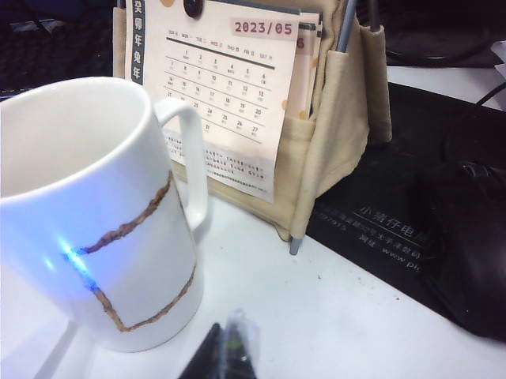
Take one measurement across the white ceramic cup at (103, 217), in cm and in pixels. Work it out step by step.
True size ≈ 13.1 cm
Opposite edges: (103, 77), (103, 344)
Size in the image = 344 - 77 = 267 px
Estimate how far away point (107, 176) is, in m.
0.12
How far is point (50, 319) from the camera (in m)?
0.21
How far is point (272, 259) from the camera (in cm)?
22.7
